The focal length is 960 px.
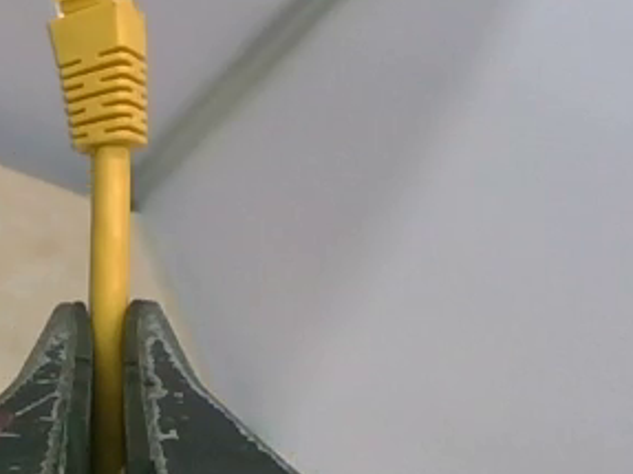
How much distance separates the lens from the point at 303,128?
3.248 ft

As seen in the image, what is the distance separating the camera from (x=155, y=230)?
1081 millimetres

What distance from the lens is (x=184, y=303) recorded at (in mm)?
1041

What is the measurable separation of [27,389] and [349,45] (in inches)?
35.52

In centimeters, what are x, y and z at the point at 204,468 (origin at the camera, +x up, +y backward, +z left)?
(-2.0, -8.5, 1.0)

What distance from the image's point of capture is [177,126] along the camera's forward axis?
106.4 centimetres

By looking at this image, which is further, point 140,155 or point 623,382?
point 140,155

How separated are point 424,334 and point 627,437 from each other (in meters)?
0.182

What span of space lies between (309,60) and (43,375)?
0.920 m

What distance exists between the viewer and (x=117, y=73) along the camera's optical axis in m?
0.142

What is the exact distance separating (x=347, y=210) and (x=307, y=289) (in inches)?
3.37

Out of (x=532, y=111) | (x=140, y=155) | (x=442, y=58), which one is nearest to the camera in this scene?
(x=532, y=111)

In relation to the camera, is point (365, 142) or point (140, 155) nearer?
point (365, 142)

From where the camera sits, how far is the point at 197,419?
9.8 centimetres

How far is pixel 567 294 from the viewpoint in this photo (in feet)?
2.606

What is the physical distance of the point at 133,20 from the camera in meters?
0.147

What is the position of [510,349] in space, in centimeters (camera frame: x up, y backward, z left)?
(-8.9, -81.0, -15.0)

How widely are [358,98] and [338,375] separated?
0.271m

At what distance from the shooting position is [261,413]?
0.939m

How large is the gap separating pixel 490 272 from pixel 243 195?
0.295 metres

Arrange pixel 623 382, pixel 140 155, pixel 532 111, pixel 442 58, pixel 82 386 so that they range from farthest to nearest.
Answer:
pixel 140 155, pixel 442 58, pixel 532 111, pixel 623 382, pixel 82 386

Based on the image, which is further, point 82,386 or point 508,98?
point 508,98

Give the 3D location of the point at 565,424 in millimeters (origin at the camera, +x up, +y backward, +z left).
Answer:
(-141, -773, -183)
